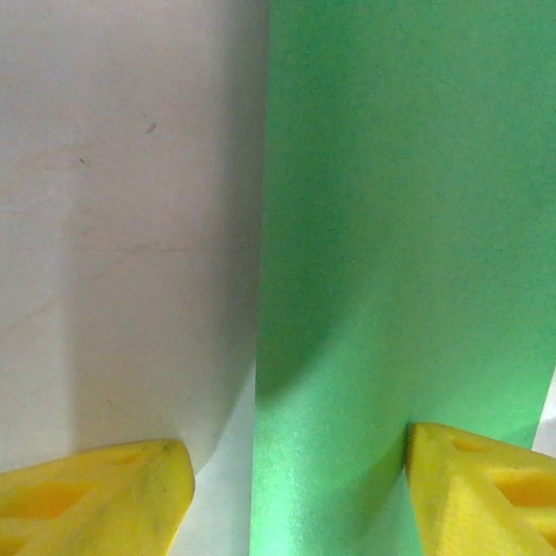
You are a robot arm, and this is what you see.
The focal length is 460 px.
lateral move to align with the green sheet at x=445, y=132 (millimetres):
27 to the right
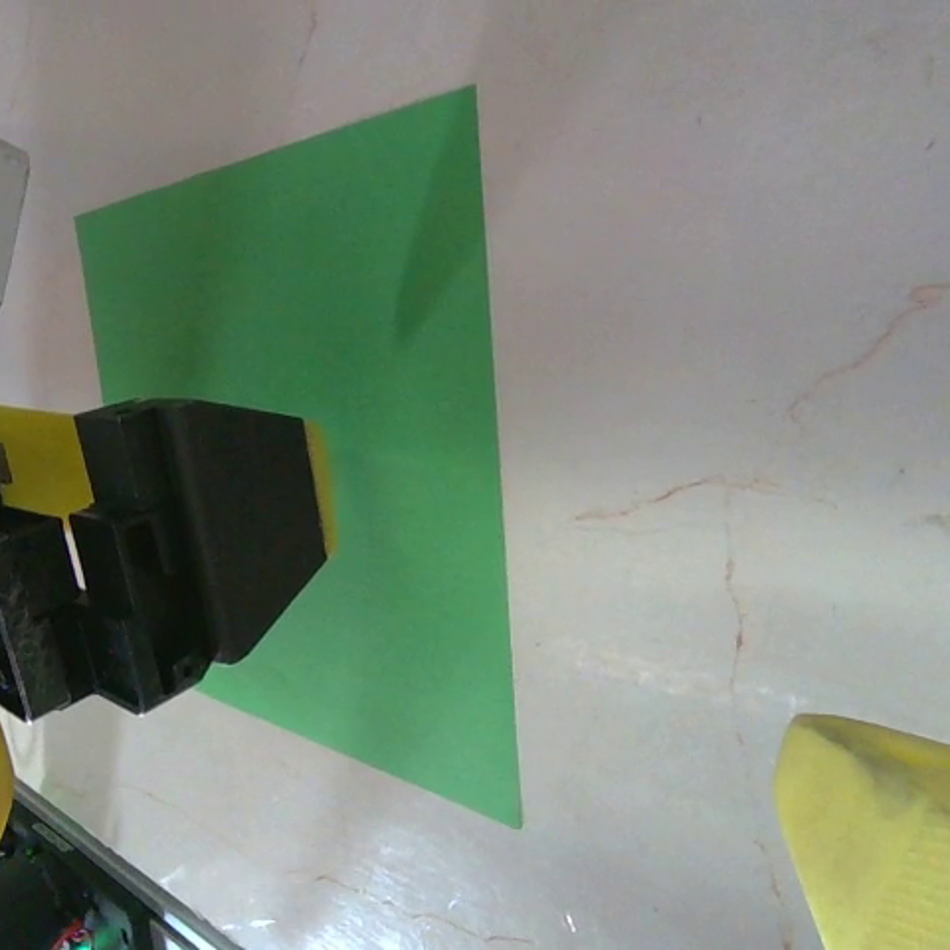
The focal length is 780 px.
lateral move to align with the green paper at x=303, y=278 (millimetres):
26 to the left
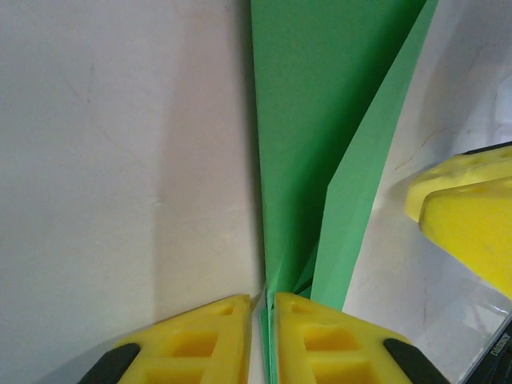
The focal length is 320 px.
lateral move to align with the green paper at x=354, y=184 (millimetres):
31 to the right
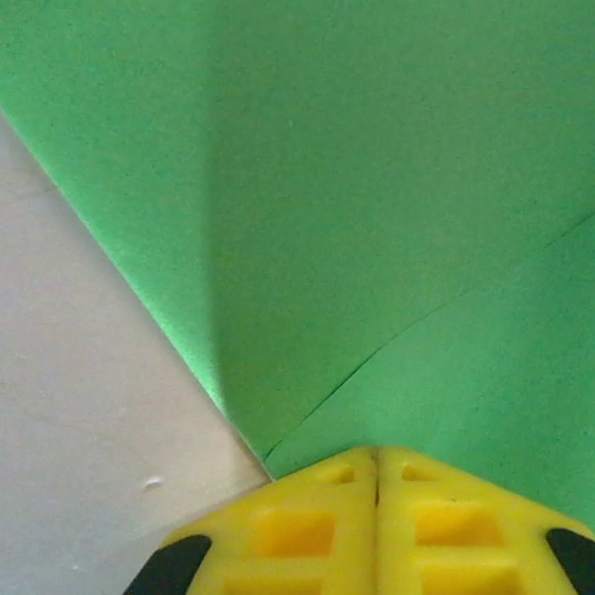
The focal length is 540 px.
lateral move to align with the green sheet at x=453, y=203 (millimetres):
13 to the right
